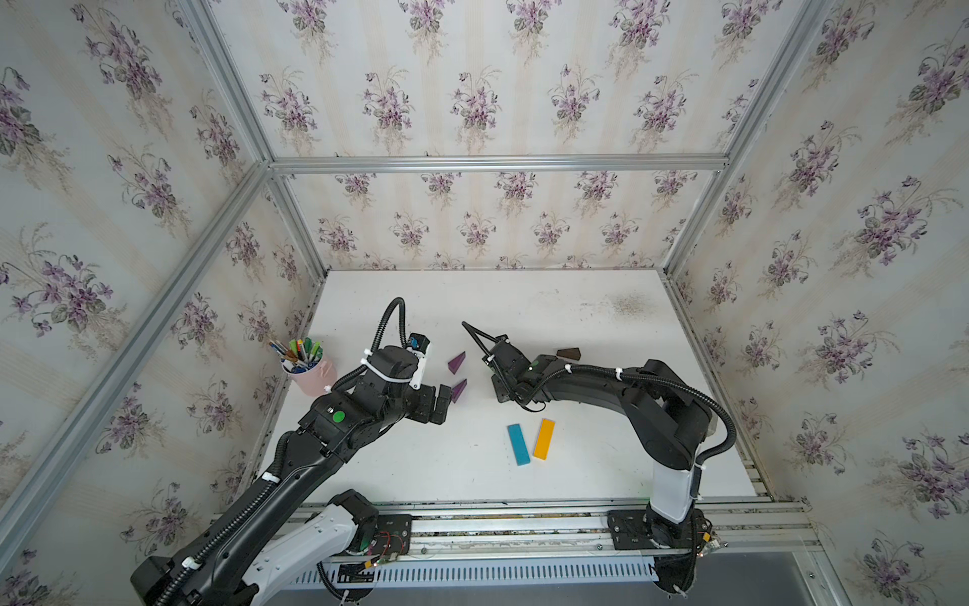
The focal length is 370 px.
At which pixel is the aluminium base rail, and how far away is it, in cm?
(537, 544), 73.8 cm
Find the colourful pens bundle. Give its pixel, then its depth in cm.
(303, 355), 89.9 cm
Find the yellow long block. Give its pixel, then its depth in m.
(543, 440), 0.869 m
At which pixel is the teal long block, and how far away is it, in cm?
(515, 433), 86.7 cm
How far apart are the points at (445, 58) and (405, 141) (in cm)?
21.5
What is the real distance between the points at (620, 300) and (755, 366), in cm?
38.3
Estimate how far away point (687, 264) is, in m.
1.207
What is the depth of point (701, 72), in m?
0.842
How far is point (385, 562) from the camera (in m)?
0.701
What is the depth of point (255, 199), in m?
0.861
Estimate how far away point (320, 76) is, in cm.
81.9
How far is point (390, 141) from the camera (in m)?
0.942
